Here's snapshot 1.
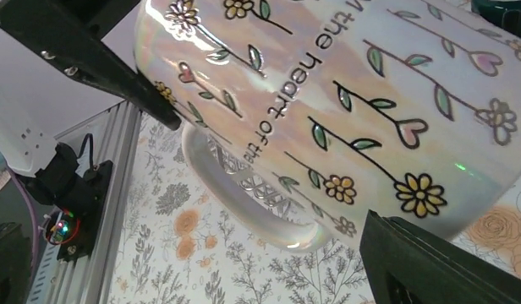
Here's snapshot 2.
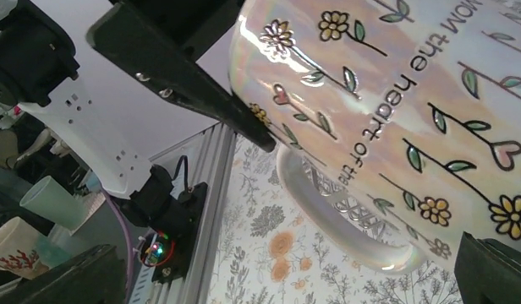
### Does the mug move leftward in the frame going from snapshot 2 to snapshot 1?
yes

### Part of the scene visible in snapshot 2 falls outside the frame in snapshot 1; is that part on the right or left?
left

